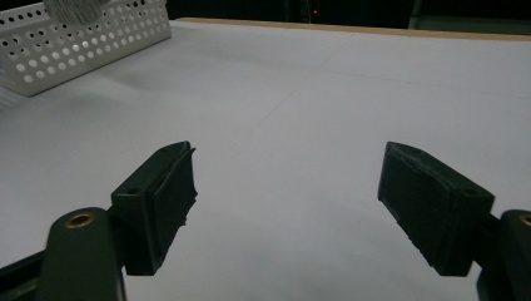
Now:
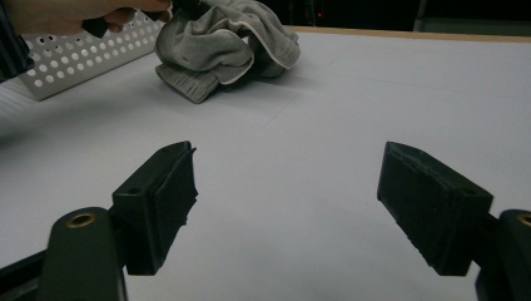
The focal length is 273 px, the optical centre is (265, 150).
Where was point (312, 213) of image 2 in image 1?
[308, 212]
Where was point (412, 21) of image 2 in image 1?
[407, 19]
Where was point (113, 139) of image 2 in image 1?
[106, 137]
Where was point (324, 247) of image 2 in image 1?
[321, 246]
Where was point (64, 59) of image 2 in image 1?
[55, 54]
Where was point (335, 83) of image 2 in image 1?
[330, 80]
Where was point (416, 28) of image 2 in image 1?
[411, 25]
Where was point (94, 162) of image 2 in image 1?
[87, 160]
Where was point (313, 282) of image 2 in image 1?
[310, 281]
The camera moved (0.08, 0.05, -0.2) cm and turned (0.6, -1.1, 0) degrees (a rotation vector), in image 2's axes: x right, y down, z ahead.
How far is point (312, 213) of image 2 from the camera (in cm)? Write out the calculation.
In image 1: (308, 212)
Lens distortion: small
Without the rotation = (308, 212) rotated by (-0.6, 1.1, 0) degrees = (314, 215)
Disparity in x = 314 - 312 = 2 px, too small to triangulate
Depth by eye ≈ 17.2 cm
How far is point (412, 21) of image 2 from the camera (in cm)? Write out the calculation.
In image 1: (407, 19)
Lens distortion: small
Without the rotation = (407, 19) rotated by (-0.6, 1.1, 0) degrees = (413, 21)
Disparity in x = 413 - 412 = 1 px, too small to triangulate
Depth by eye ≈ 138.2 cm
